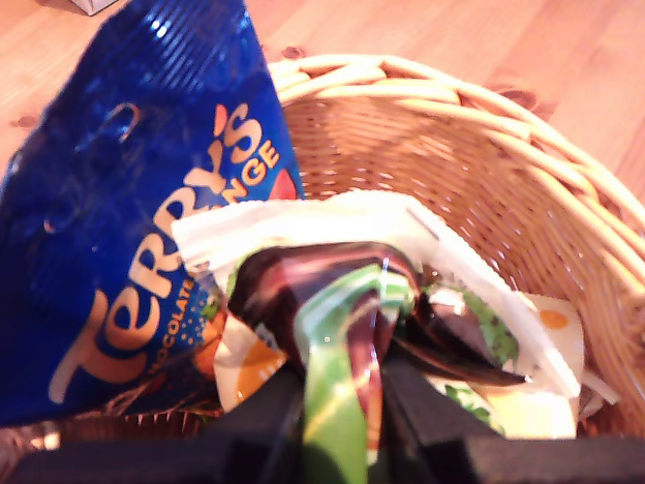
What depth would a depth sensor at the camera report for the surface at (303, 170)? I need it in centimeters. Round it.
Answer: 19 cm
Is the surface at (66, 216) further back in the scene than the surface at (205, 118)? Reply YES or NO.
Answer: NO
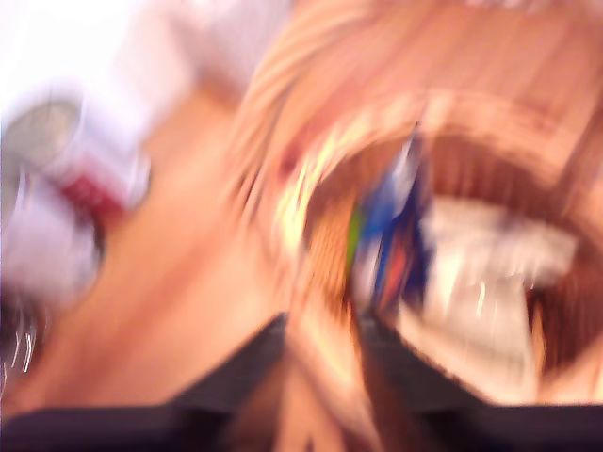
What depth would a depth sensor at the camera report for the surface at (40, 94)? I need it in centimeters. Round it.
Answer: 44 cm
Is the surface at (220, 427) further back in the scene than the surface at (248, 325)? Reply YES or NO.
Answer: NO
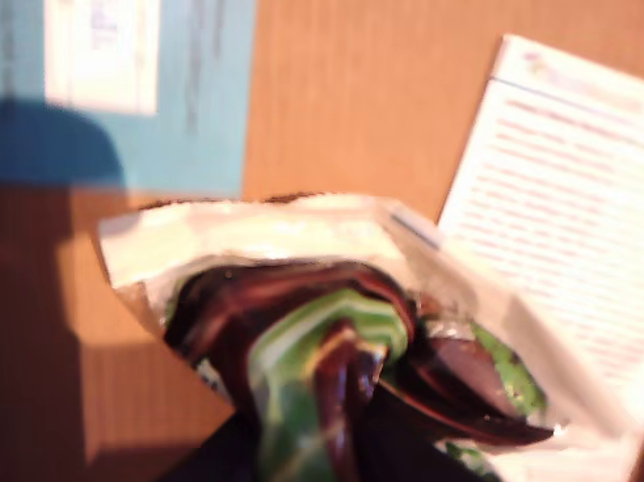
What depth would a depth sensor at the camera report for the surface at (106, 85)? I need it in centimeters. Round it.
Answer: 12 cm
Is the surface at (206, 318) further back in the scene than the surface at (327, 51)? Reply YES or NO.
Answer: NO
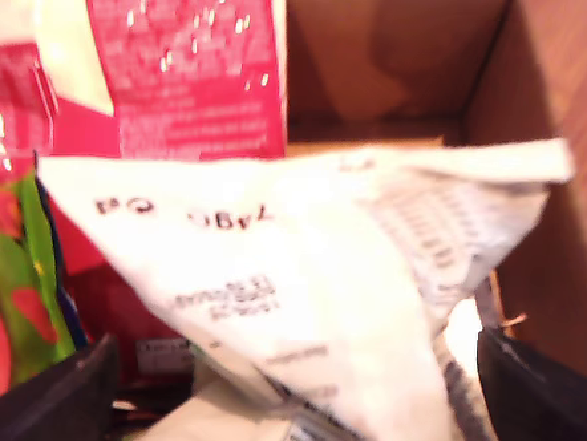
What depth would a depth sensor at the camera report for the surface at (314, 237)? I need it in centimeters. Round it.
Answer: 12 cm
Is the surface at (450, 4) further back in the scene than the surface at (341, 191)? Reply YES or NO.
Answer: YES
